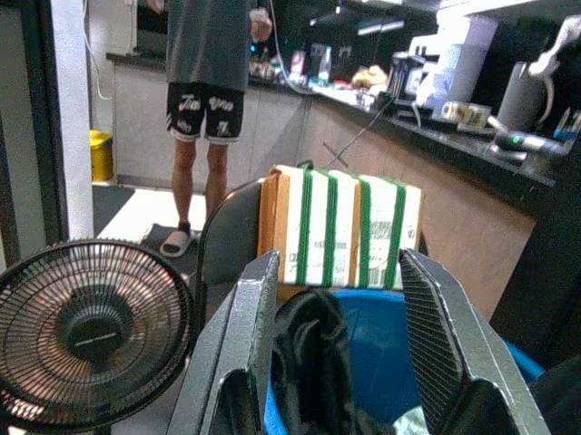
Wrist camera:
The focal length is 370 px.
1. Can you tell how far the surface at (552, 63) is from the camera?
A. 64.7 centimeters B. 100.3 centimeters C. 41.8 centimeters
B. 100.3 centimeters
2. The surface at (213, 133) vs the bucket seen at (381, 325): how much deeper into the scene is the first?
A. 93.4 centimeters B. 178.0 centimeters C. 25.7 centimeters D. 49.0 centimeters
A. 93.4 centimeters
3. What's the depth to the surface at (274, 290)?
A. 4.7 centimeters B. 2.3 centimeters C. 9.6 centimeters
C. 9.6 centimeters
4. How far away does the surface at (77, 132) sit from the point where this was shot?
A. 107.3 centimeters B. 186.8 centimeters
A. 107.3 centimeters
5. How far back from the lens is the surface at (472, 388)?
A. 6.5 centimeters B. 2.0 centimeters C. 3.6 centimeters
A. 6.5 centimeters
6. Compute the depth of the surface at (465, 192) in camera coordinates.
A. 23.7 centimeters B. 42.5 centimeters C. 136.5 centimeters D. 76.2 centimeters
D. 76.2 centimeters
7. What's the camera's distance to the surface at (272, 421)?
A. 96.2 centimeters B. 26.6 centimeters C. 50.6 centimeters D. 14.0 centimeters
B. 26.6 centimeters
